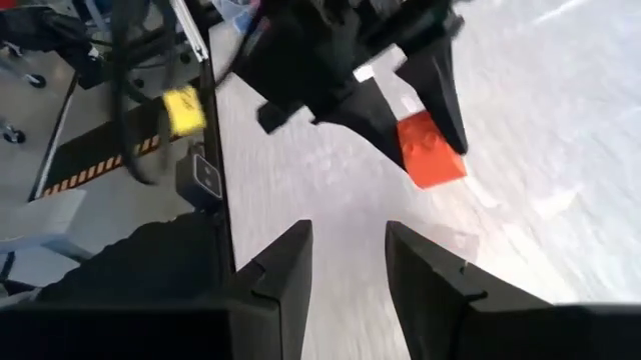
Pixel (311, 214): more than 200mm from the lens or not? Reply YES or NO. YES
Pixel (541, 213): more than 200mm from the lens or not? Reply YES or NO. YES
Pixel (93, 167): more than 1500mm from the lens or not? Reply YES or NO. YES
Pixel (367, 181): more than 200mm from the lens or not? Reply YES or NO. YES
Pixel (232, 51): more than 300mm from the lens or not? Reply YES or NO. YES
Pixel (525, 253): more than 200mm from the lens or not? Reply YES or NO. YES
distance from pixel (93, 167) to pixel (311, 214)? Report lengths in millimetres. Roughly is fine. 2190mm
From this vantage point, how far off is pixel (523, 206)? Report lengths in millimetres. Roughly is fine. 265mm
